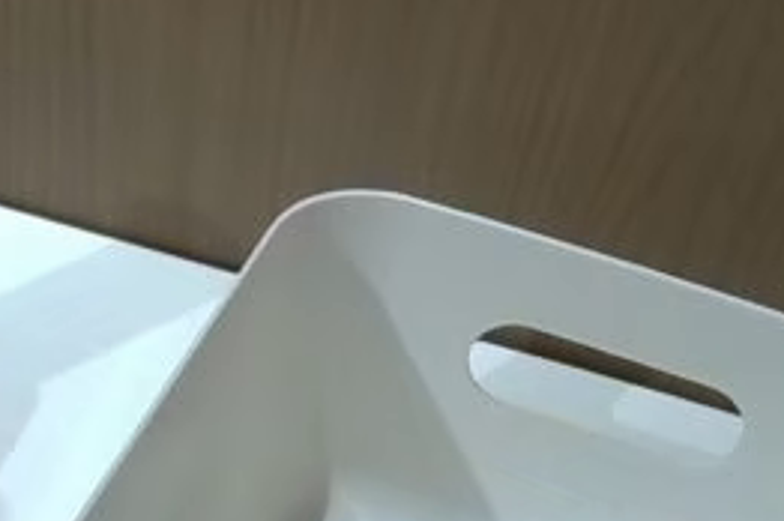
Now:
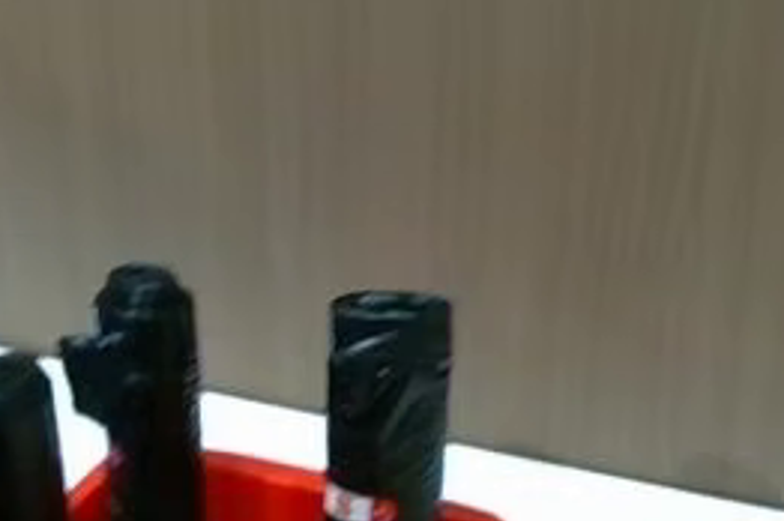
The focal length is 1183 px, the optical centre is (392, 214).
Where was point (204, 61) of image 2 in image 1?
out of view
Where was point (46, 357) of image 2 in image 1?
out of view
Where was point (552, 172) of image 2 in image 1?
out of view
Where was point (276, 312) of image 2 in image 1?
out of view
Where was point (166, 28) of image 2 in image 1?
out of view
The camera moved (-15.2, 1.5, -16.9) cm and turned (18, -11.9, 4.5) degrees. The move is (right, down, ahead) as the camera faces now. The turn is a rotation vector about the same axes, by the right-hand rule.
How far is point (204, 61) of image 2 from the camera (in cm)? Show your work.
Match in image 1: out of view, so can't triangulate
Depth by eye: about 63.2 cm
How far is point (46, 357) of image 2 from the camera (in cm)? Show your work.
Match in image 1: out of view, so can't triangulate
Depth by eye: about 74.1 cm
